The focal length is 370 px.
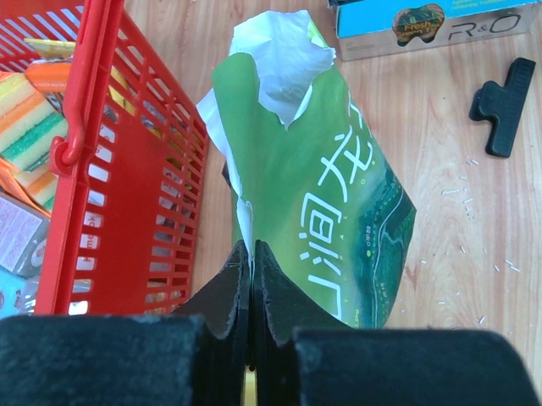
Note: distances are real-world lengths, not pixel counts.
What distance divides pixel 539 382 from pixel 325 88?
32.7 cm

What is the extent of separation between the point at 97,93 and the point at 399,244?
25.0cm

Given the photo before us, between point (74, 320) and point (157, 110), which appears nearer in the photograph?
point (74, 320)

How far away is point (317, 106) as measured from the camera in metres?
0.194

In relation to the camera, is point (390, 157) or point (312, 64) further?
point (390, 157)

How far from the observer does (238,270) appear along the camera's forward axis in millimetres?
110

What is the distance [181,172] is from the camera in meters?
0.389

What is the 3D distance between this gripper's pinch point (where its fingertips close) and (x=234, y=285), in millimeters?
53

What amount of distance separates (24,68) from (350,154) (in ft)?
1.224

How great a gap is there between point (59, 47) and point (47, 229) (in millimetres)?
189

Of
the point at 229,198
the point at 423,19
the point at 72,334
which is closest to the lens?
the point at 72,334

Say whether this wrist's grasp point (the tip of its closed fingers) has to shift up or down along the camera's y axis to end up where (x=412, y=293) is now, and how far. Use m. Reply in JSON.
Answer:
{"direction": "down", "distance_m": 0.072}

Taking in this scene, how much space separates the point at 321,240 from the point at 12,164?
0.311 m

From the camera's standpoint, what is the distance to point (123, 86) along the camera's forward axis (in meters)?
0.286

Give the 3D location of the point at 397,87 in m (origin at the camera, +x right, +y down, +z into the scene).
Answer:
(0.140, -0.128, 0.413)

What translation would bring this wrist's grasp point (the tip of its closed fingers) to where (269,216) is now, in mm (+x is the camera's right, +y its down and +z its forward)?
(7, -13, 20)

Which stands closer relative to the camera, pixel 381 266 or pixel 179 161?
pixel 381 266

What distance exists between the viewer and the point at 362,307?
9.27 inches

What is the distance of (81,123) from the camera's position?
0.728 feet

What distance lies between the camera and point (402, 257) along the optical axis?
0.990 feet

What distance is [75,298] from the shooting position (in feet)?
0.782

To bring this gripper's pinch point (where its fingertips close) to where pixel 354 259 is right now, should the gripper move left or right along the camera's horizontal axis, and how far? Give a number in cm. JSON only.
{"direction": "right", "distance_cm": 6.2}

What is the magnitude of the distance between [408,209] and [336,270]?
11.1cm

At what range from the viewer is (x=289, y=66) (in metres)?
0.198

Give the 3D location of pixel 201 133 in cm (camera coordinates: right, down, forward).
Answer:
(-8.5, -8.4, 44.0)

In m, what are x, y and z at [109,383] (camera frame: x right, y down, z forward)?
(-0.013, 0.015, 0.029)

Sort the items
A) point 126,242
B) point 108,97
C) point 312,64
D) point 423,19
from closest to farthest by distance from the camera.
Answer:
point 312,64
point 108,97
point 126,242
point 423,19
